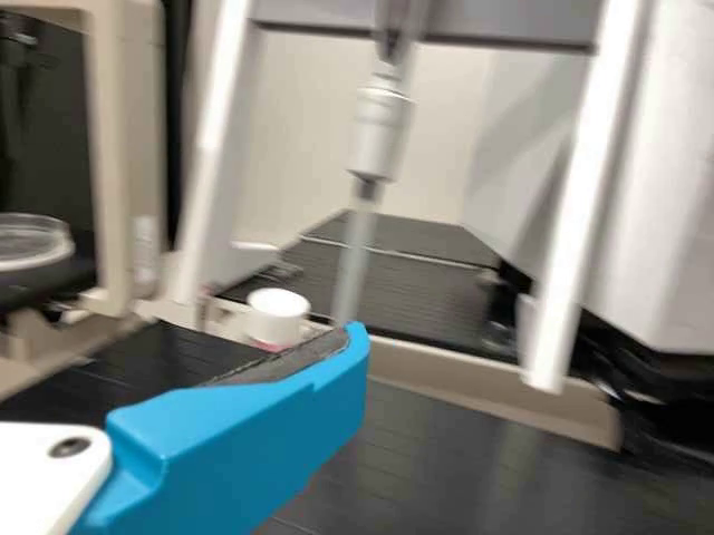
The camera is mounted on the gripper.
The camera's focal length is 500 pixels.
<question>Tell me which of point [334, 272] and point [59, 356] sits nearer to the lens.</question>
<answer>point [59, 356]</answer>
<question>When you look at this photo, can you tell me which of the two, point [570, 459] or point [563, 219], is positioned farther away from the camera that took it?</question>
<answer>point [563, 219]</answer>
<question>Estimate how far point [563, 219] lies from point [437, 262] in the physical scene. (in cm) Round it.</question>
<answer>30</answer>
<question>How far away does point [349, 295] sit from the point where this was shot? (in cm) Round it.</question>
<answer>35</answer>
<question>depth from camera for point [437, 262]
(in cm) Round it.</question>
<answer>61</answer>
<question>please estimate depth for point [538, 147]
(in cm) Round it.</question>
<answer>41</answer>
